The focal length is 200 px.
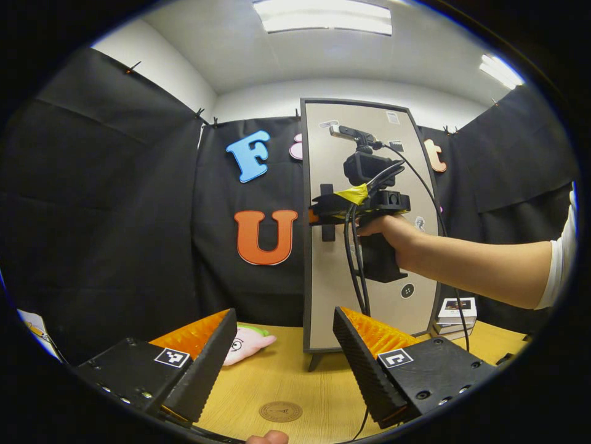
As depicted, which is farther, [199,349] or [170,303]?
[170,303]

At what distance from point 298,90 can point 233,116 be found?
66.0 cm

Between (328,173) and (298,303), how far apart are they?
0.663m

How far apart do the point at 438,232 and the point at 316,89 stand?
68.82 inches

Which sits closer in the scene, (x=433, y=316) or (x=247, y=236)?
(x=433, y=316)

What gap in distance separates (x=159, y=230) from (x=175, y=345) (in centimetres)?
80.2

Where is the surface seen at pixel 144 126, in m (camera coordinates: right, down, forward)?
(-0.654, -0.477, 0.570)

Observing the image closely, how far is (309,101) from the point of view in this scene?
1.670 ft

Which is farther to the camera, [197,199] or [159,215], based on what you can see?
[197,199]

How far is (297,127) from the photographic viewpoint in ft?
3.348

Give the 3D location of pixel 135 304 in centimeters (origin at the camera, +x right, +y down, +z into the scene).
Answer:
(-64.8, 37.9, 53.7)

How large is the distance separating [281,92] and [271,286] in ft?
5.918

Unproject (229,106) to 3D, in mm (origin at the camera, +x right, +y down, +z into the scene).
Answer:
(-622, -1252, 1503)

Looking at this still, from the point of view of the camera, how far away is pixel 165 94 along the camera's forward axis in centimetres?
61.0

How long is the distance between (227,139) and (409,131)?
0.941 m

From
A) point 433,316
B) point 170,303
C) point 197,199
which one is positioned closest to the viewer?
point 433,316

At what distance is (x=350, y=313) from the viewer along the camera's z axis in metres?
0.134

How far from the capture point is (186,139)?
83.1 cm

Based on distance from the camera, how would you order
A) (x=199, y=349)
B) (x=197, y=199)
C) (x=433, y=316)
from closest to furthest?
(x=199, y=349) < (x=433, y=316) < (x=197, y=199)

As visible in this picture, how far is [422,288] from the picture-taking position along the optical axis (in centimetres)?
41.6

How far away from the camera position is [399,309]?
41.4 cm

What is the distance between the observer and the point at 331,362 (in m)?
0.462

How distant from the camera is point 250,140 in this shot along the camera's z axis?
100.2 cm
